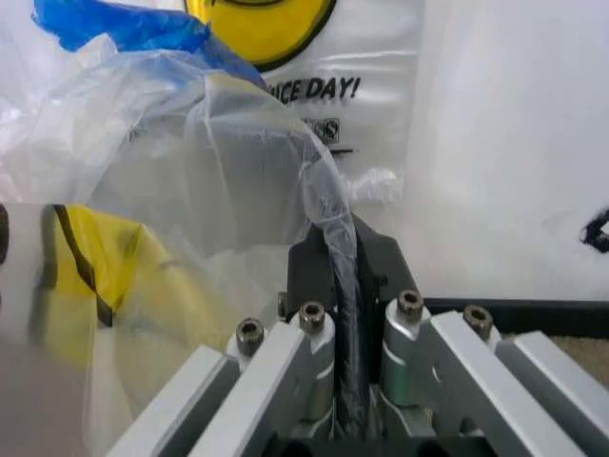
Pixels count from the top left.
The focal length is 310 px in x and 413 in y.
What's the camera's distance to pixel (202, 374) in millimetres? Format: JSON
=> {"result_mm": 69}
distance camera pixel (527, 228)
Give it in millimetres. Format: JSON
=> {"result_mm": 390}
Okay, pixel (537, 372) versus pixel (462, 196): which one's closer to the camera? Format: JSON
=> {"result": "pixel (537, 372)"}
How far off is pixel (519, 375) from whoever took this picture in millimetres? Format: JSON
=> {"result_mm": 70}
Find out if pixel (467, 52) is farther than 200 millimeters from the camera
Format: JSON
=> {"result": true}
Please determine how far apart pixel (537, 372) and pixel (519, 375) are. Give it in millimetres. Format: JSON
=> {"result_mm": 5}
